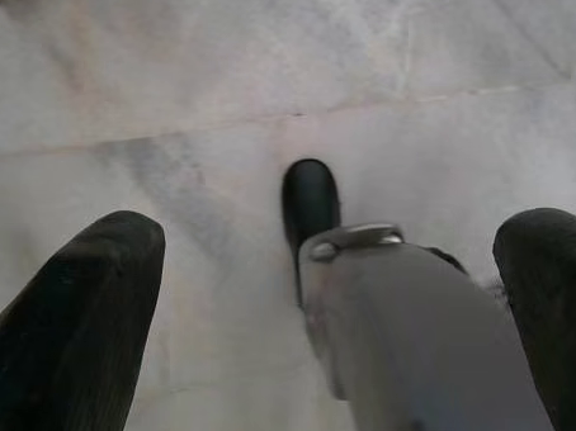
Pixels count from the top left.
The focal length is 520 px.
Q1. How much distance separates the camera from the surface at (307, 157), in millimeters?
A1. 613

Q2. Say how far the surface at (124, 58) is from the surface at (572, 244). (Unit: millimeters)
A2. 594

Q3. what's the real distance the surface at (433, 127) to the surface at (234, 175)
(Unit: millimeters)
A3. 245

Q4. Is the surface at (20, 202) nearer than 1000 mm to the camera or not? True or false?
A4. True

Q5. What's the 3D distance the surface at (20, 202) to the surface at (178, 156), in millimeters?
A5. 194

